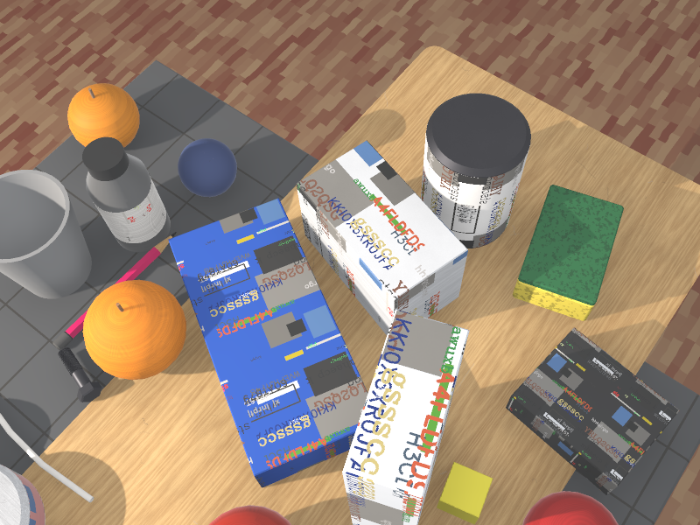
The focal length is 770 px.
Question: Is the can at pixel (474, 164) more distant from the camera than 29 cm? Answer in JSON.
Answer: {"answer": true}

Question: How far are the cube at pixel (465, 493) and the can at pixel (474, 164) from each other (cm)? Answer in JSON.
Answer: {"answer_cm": 22.0}

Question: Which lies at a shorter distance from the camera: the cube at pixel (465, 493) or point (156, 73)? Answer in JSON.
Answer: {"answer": "cube at pixel (465, 493)"}

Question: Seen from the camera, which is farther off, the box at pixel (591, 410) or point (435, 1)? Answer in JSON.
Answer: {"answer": "point (435, 1)"}

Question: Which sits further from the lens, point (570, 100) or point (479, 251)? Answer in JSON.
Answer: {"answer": "point (570, 100)"}

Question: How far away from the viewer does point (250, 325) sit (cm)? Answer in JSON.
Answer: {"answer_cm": 55.8}

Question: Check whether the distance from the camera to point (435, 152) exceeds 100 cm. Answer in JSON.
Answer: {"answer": false}

